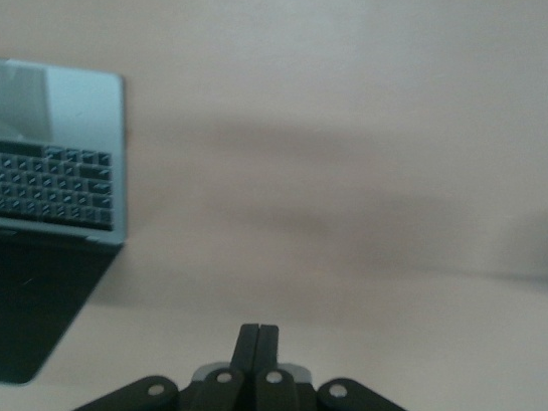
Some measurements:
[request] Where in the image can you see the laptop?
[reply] (48, 186)
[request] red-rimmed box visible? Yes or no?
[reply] No
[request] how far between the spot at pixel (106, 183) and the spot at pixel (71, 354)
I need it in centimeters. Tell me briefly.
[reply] They're about 28.6 cm apart.
